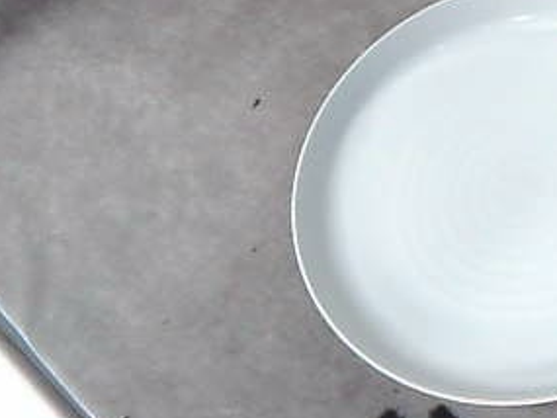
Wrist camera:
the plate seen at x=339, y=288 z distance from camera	356 mm.
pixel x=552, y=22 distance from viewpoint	368 mm.
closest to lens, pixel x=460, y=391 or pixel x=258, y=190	Pixel x=460, y=391.
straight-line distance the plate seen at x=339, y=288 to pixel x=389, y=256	25 mm.
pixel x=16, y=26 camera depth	522 mm.
